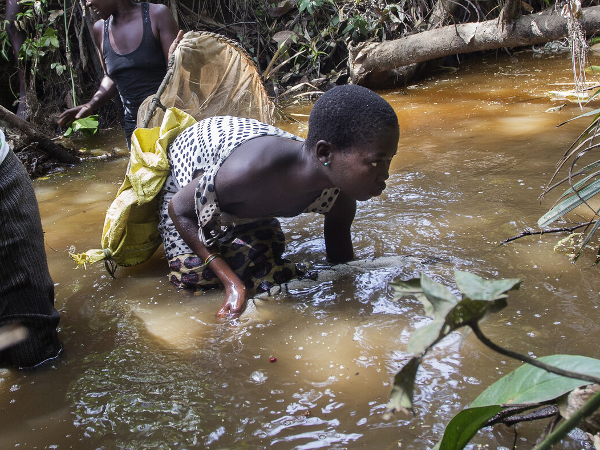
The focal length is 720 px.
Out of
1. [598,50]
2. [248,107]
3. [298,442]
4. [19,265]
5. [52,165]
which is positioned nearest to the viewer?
[298,442]

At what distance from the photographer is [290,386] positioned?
79.1 inches

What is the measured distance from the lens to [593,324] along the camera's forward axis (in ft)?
6.90

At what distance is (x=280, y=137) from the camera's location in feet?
8.53

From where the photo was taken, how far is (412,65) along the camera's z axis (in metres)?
5.94

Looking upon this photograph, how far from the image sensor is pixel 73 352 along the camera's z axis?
92.6 inches

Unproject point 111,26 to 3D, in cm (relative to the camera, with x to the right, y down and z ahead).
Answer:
(-112, -118, 412)

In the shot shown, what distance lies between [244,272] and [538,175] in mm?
1470

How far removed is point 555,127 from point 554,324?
7.23ft

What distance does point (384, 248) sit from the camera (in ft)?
9.62

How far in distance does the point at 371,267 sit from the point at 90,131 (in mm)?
3668

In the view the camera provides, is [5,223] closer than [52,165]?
Yes

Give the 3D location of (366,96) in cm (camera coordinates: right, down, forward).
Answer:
(20, -41, 229)

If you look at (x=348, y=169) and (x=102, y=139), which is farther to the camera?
(x=102, y=139)

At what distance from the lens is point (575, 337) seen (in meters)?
2.04

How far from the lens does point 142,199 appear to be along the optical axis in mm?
2838

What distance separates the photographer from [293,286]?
9.00 ft

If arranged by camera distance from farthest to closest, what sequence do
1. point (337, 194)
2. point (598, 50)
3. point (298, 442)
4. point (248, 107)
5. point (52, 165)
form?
point (598, 50)
point (52, 165)
point (248, 107)
point (337, 194)
point (298, 442)

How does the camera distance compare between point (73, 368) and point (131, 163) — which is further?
point (131, 163)

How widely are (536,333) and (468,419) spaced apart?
0.93 metres

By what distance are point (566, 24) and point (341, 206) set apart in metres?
3.02

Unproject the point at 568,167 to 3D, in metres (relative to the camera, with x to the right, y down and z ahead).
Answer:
(1.22, -0.27, 3.48)

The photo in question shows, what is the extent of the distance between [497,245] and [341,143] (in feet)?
2.57
